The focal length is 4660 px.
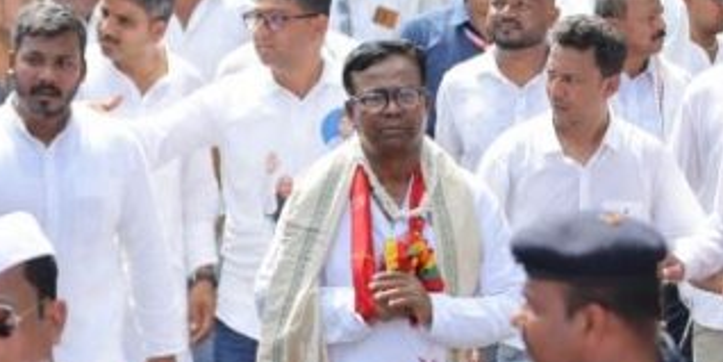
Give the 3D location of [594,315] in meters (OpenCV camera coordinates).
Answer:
(0.41, 0.24, 8.29)

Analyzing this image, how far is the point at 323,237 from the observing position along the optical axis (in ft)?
42.5

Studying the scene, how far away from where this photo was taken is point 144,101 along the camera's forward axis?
55.4ft

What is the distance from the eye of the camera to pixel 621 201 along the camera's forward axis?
47.5 ft

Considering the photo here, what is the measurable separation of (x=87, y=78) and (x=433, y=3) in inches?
218

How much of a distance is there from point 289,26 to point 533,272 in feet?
25.2

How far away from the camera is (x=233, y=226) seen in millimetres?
15712

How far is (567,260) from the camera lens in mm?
8300

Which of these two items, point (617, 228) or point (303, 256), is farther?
point (303, 256)

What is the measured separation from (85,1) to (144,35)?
2.48 meters

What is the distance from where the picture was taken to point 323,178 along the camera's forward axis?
1305cm

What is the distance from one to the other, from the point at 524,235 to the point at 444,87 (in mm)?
8079

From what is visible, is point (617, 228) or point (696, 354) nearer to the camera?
point (617, 228)

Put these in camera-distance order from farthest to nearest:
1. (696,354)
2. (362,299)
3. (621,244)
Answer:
(696,354), (362,299), (621,244)

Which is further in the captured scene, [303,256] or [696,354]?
[696,354]

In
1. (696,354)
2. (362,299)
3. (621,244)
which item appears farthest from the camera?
(696,354)

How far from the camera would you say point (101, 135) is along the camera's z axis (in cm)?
1398

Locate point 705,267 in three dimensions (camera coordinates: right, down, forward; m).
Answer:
(1.04, 0.26, 14.01)

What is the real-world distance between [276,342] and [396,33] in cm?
687

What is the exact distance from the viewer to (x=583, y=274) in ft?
27.2

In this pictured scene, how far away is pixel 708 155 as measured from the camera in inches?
637

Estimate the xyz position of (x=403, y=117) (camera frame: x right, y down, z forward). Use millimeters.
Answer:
(118, -178, 13032)

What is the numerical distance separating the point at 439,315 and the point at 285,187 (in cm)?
277
